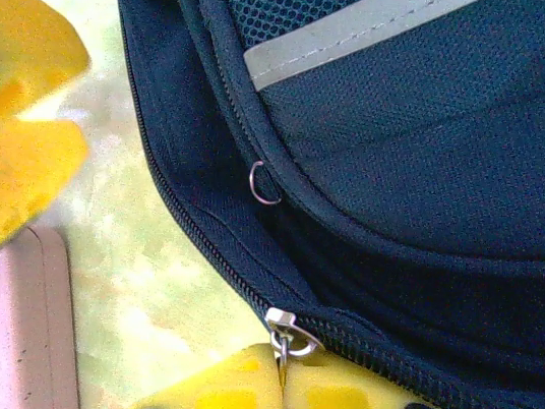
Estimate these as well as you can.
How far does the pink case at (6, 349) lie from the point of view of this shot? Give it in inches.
6.6in
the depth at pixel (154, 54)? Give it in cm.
13.8cm
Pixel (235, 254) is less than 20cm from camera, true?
yes
